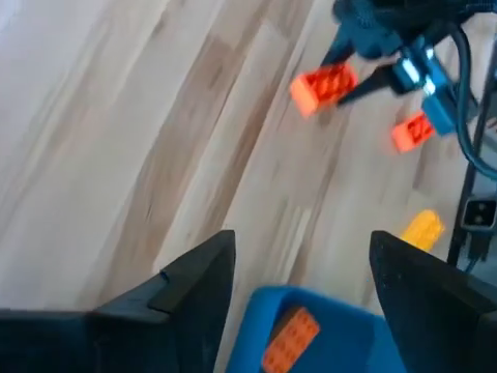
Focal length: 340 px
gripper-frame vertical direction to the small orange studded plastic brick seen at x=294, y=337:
down
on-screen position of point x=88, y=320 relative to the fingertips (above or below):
below
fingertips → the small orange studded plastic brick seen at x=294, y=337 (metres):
0.243
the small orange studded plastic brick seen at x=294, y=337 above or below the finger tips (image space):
below
